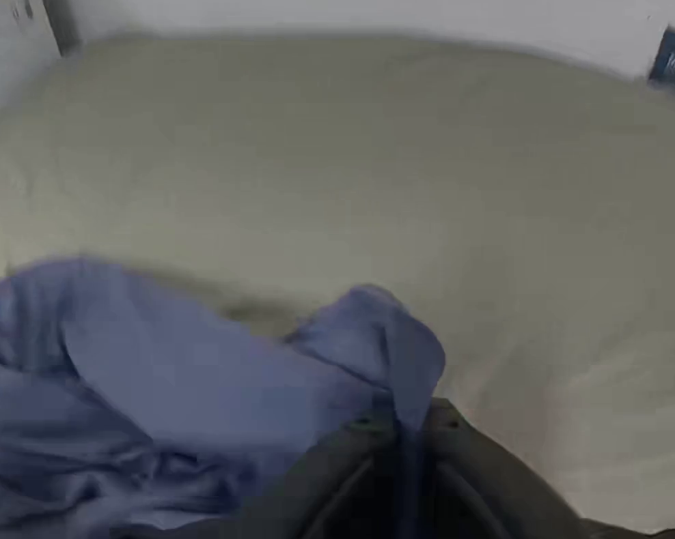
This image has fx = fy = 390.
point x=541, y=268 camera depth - 13.0 in
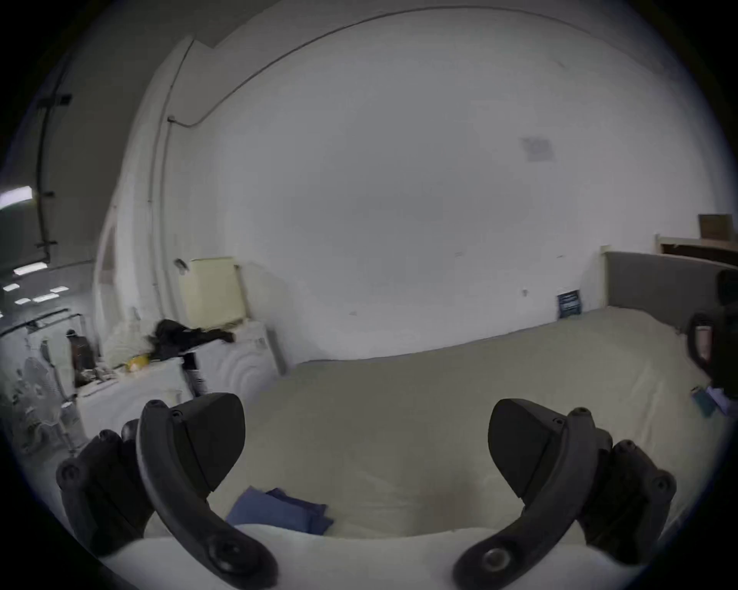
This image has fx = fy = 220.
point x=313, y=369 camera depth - 47.1 in
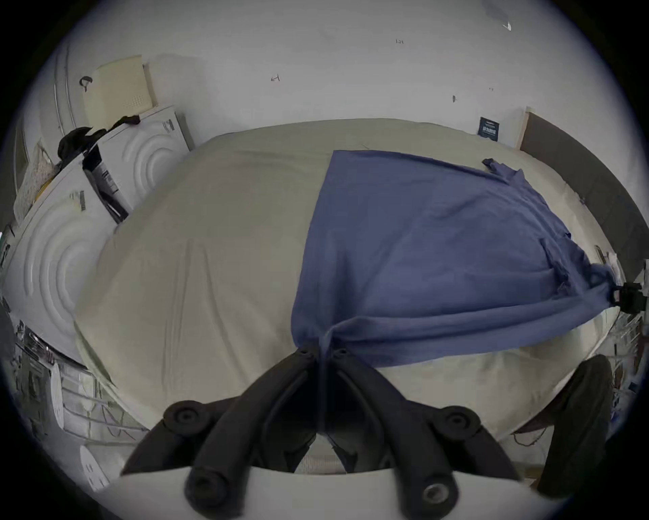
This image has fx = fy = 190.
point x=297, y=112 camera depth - 32.5 in
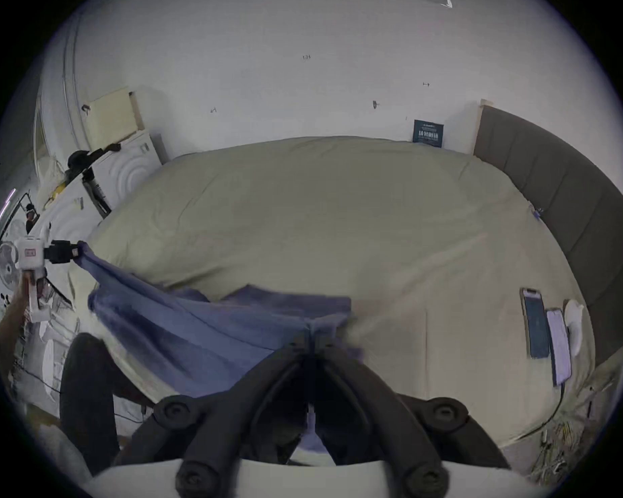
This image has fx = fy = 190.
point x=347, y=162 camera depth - 23.5 in
